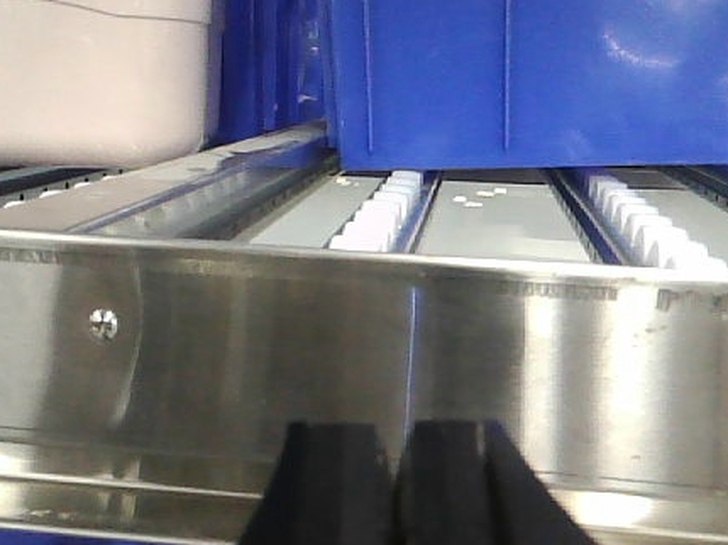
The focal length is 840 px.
- sensor-to-shelf rail seen at [556, 364] distance (metres): 0.23
- the white bin seen at [14, 34] depth value (metres): 0.50
- depth of the large blue bin seen at [625, 27] (metres): 0.56
- relative depth the spot at [283, 0] wrt the spot at [122, 327] (metres): 0.48
- measured distance the spot at [122, 327] to the large blue bin seen at [625, 27] (metres): 0.44
- est. distance the shelf rail seen at [556, 364] to the white bin seen at [14, 34] (metres): 0.41
